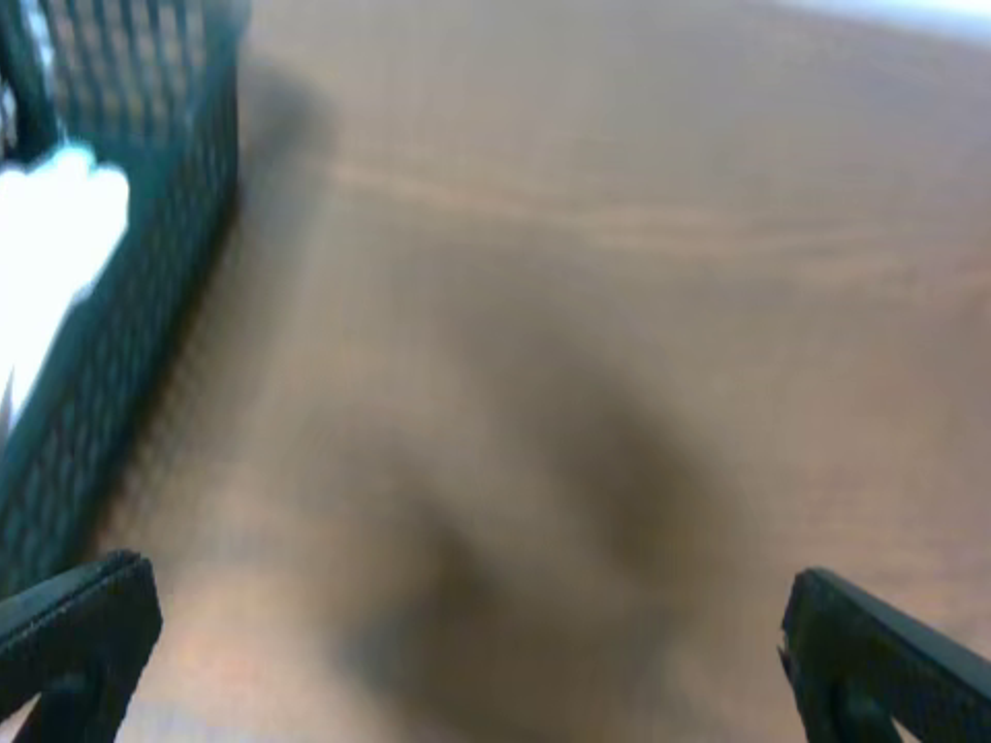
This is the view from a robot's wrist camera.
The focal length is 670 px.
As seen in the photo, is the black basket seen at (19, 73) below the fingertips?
no
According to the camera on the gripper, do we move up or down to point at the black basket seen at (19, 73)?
up
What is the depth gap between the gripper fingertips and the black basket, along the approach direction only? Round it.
around 26 cm
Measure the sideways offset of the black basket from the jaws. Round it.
left by 21 cm
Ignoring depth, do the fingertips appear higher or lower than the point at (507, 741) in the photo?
higher
